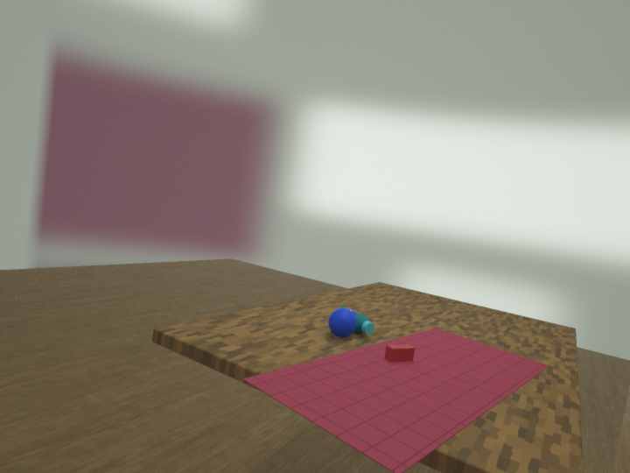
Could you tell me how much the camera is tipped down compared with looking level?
4 deg.
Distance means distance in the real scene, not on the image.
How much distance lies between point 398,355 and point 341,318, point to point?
155 mm.
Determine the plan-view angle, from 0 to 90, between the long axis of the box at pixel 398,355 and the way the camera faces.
63 deg.
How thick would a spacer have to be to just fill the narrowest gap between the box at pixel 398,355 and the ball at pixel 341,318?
106 mm.
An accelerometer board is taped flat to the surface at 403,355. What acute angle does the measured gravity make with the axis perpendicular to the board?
90 deg.
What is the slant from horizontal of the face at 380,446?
0 deg.
